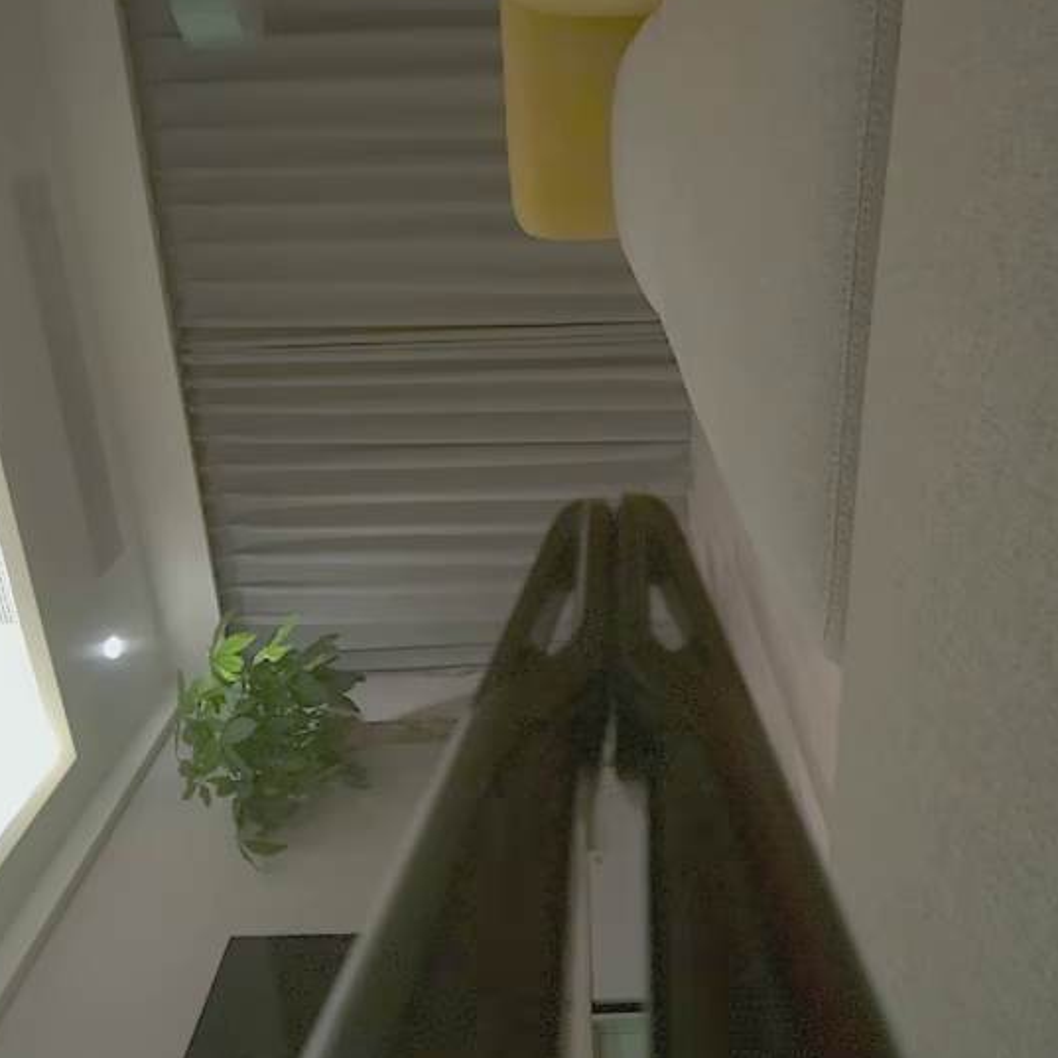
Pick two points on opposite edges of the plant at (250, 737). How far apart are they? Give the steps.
Real span ≈ 72.3 cm
Edge pixels: (185, 788), (341, 667)
Span in the image = √((341 − 185)² + (788 − 667)²) = 197 px
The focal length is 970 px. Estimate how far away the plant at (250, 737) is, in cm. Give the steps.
Distance = focal length × real span / span in the image = 970 × 72.3 / 197 = 356.0 cm
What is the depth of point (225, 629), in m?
4.249
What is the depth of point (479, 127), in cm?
353.6
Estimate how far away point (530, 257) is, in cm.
369.3
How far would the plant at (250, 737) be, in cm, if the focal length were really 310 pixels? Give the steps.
Distance = focal length × real span / span in the image = 310 × 72.3 / 197 = 113.8 cm
